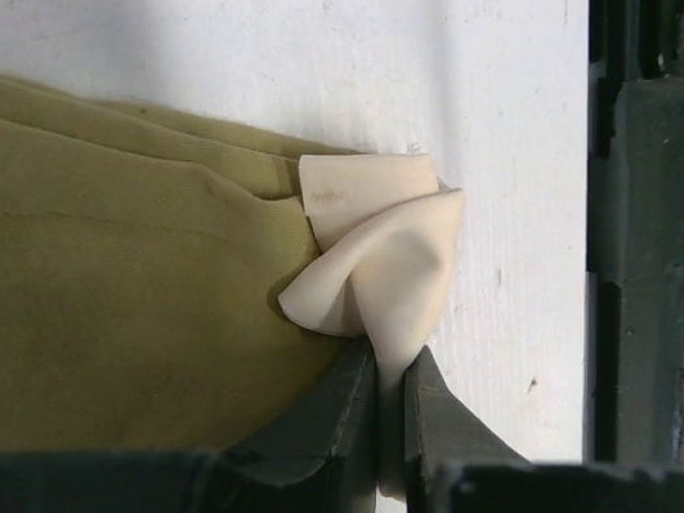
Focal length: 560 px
Operator: The olive cloth seen at 92,235, left or right of the fingertips, and how much in mm?
Robot: left by 52 millimeters
